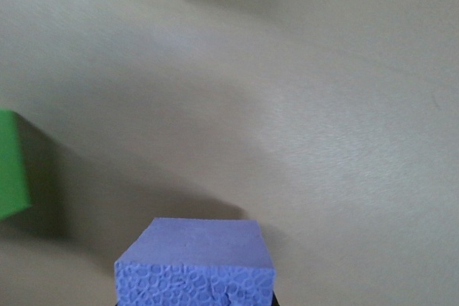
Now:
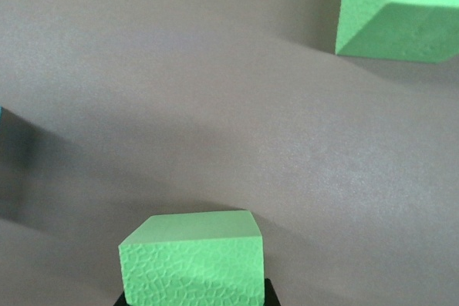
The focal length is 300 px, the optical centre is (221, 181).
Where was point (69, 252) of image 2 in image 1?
out of view
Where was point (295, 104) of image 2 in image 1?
[79, 7]
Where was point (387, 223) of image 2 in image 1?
[166, 150]
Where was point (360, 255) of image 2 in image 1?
[138, 179]
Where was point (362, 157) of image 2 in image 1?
[146, 77]
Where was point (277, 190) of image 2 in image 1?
[58, 99]
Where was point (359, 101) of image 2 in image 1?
[146, 14]
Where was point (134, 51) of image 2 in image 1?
out of view
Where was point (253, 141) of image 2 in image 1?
[35, 42]
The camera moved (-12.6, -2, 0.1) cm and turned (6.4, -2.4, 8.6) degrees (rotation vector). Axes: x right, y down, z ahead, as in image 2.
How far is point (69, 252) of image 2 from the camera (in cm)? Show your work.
Match in image 1: out of view, so can't triangulate
Depth by eye: about 19.0 cm
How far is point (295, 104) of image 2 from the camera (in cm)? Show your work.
Match in image 1: (79, 7)
Lens distortion: small
With the camera's turn undone = (79, 7) rotated by (-6.4, 2.4, -8.6) degrees = (81, 72)
Disparity in x = 81 - 295 = -214 px
Pixels from centre = 81 - 221 = -140 px
Depth = (focal length * move right - pixels from centre * move ahead) / disparity = (300 * (-12.6) - (-140) * 0.1) / (-214) = (-3780 - (-14)) / (-214) = -3766 / (-214) = 17.6 cm
